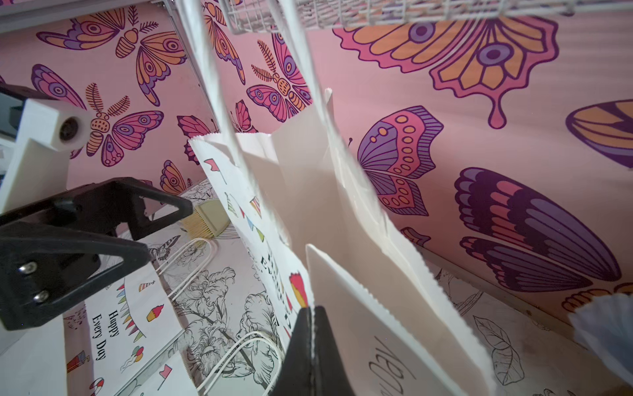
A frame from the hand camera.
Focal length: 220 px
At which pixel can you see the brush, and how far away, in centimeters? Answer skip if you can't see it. (205, 219), 49.6 cm
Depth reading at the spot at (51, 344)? About 33.4 cm
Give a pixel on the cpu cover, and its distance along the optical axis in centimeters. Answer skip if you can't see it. skip
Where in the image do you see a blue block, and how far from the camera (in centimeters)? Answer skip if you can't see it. skip
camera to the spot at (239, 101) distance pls About 57.4 cm
